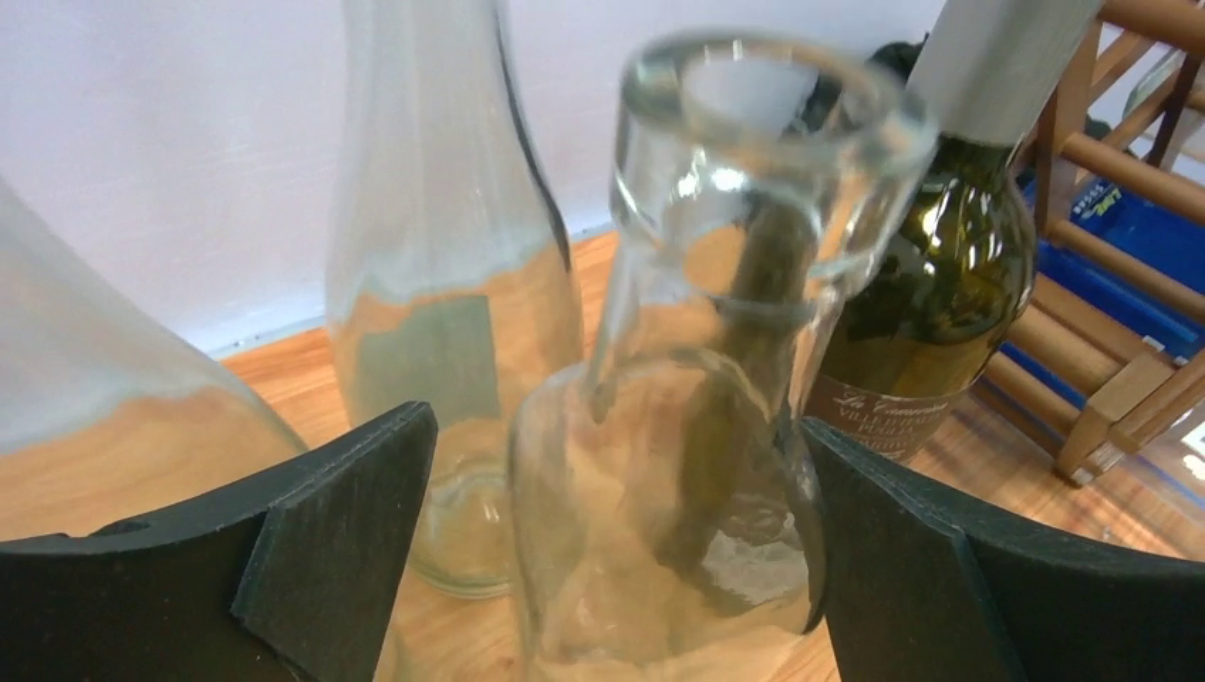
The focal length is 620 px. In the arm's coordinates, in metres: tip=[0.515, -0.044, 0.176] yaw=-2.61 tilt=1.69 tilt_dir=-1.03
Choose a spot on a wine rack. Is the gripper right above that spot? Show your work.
Wine rack: at (1140, 387)
Spot straight below the gripper: (593, 664)
Offset right in the picture ≈ 0.147 m
Offset up in the picture ≈ 0.021 m
Picture right, in the arm's axes = (cos(yaw), sin(yaw)) = (cos(-2.61), sin(-2.61)) = (-0.862, -0.507)
Picture up, in the arm's axes = (-sin(yaw), cos(yaw)) = (0.507, -0.862)
Move = offset right · picture right + offset up · picture up = 0.147 · (-0.862, -0.507) + 0.021 · (0.507, -0.862) = (-0.116, -0.093) m
Target = tip + move = (0.515, -0.044) + (-0.116, -0.093) = (0.399, -0.137) m
Distance to move = √((-0.116)² + (-0.093)²) = 0.149 m
Lined up (within 0.02 m)? 0.149 ≥ 0.02, so no
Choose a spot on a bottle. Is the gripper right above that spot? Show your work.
Bottle: at (922, 326)
Spot straight below the gripper: (593, 664)
Offset right in the picture ≈ 0.076 m
Offset up in the picture ≈ 0.019 m
Picture right, in the arm's axes = (cos(yaw), sin(yaw)) = (cos(-2.61), sin(-2.61)) = (-0.862, -0.507)
Picture up, in the arm's axes = (-sin(yaw), cos(yaw)) = (0.507, -0.862)
Move = offset right · picture right + offset up · picture up = 0.076 · (-0.862, -0.507) + 0.019 · (0.507, -0.862) = (-0.056, -0.055) m
Target = tip + move = (0.515, -0.044) + (-0.056, -0.055) = (0.459, -0.099) m
Distance to move = √((-0.056)² + (-0.055)²) = 0.078 m
Lined up (within 0.02 m)? 0.078 ≥ 0.02, so no
